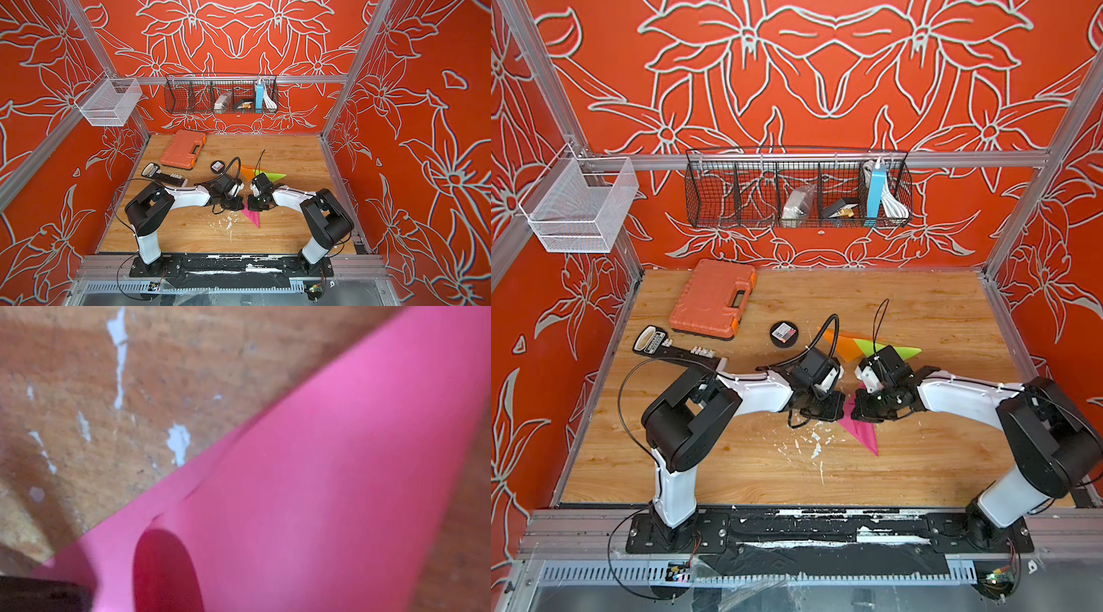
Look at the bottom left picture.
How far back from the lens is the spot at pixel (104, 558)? 91 mm
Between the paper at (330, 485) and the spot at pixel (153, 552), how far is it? 46 mm
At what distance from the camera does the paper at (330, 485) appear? 73 mm
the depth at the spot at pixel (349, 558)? 75 mm
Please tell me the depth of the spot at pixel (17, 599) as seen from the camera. 73 mm
